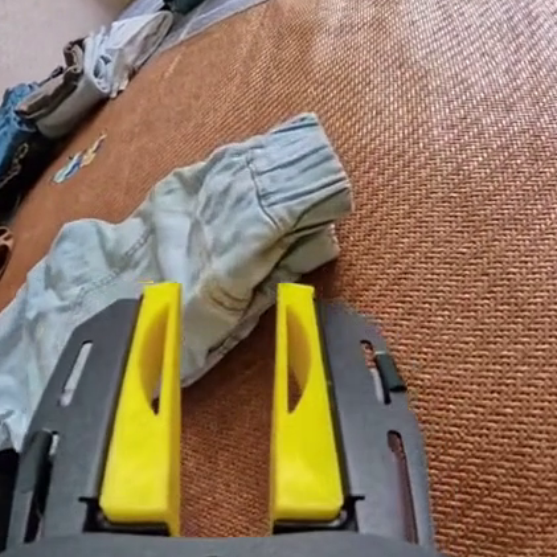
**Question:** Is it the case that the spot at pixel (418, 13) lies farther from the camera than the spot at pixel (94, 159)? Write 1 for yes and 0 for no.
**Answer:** 0

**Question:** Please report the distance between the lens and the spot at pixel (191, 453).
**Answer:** 9.8 inches

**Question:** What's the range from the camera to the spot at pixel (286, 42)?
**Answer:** 18.5 inches

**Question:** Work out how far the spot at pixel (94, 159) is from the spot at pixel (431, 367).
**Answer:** 27.0 inches

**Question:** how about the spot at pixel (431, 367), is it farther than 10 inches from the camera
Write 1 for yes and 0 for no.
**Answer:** 0

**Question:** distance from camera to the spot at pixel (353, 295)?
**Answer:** 9.7 inches

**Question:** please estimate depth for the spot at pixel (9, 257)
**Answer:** 27.0 inches

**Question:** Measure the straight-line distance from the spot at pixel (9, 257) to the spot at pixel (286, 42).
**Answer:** 27.6 inches

